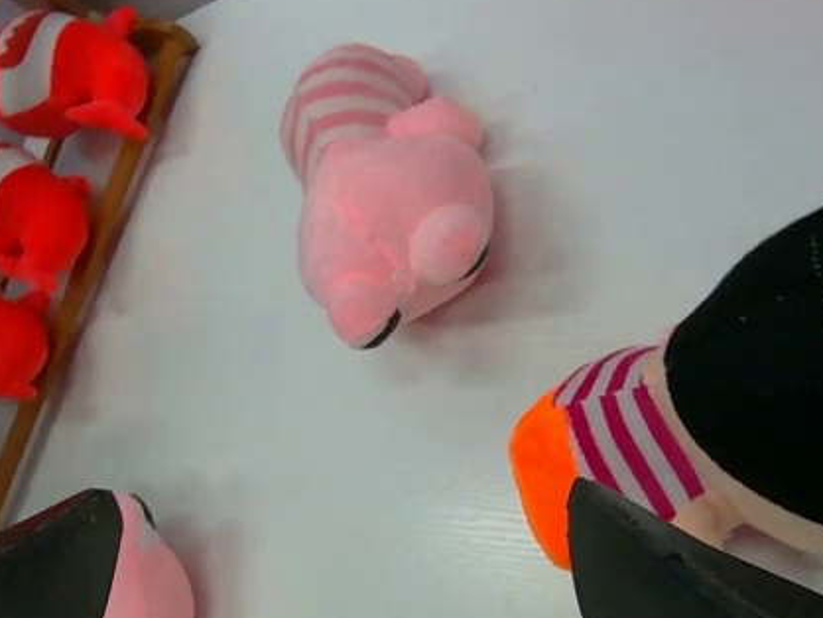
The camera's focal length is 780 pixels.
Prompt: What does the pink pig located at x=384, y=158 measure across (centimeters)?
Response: 9

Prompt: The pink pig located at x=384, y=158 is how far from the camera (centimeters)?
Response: 37

